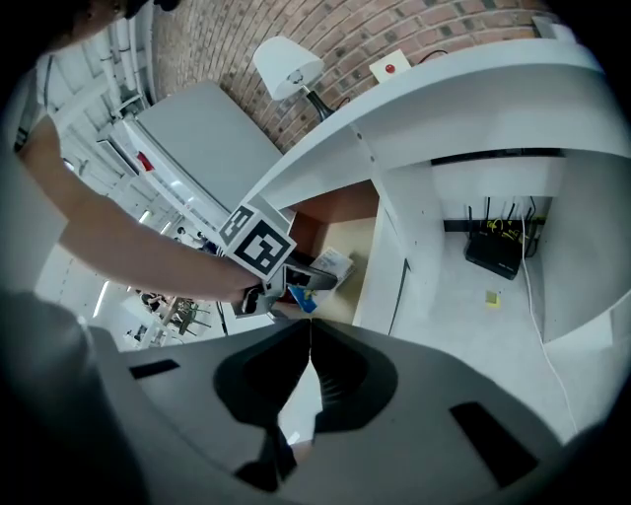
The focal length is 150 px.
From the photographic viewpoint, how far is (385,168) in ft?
0.548

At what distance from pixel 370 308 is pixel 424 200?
321mm

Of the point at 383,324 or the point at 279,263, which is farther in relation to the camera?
the point at 383,324

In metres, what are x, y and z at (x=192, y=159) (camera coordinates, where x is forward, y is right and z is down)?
(0.532, -0.578, -0.423)

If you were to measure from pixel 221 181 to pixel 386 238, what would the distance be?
2.528 feet

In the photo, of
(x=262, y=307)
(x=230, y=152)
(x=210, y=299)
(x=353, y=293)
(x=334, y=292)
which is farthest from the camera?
(x=230, y=152)

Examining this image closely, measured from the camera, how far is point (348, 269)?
28.9cm

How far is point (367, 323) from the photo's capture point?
7.93 inches

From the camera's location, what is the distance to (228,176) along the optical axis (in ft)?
2.142

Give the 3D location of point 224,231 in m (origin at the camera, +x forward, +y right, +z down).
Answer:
(0.184, -0.121, -0.022)

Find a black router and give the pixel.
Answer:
(497, 251)

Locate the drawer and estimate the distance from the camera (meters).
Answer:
(362, 247), 0.340 meters

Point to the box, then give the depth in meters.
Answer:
(333,265), 0.301 meters

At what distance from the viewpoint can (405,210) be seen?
23.9cm

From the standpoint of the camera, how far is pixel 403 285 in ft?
0.979

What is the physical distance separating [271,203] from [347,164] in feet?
0.941

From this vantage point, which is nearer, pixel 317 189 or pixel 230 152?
pixel 317 189

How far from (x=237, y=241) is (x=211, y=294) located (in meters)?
0.088

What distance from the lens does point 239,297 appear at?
0.203m

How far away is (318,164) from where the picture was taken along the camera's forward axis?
8.25 inches
